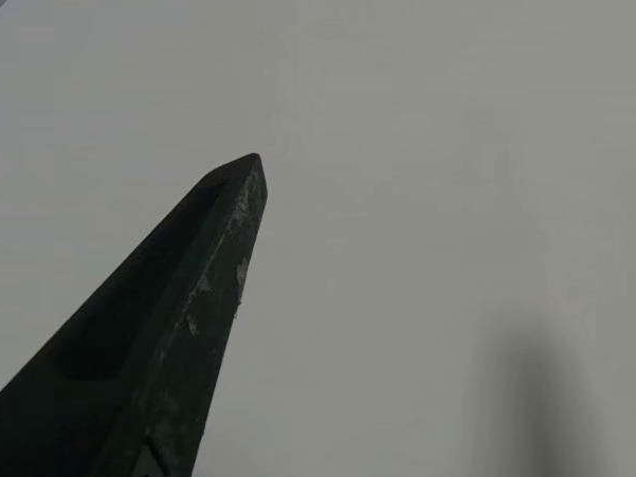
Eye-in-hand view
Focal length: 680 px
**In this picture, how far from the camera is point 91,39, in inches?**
14.1in

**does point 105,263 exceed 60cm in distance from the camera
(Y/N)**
N

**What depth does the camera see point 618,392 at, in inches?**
7.2in

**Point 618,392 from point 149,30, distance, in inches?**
11.1in

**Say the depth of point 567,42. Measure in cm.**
29.1cm

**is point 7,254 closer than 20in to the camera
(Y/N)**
Y

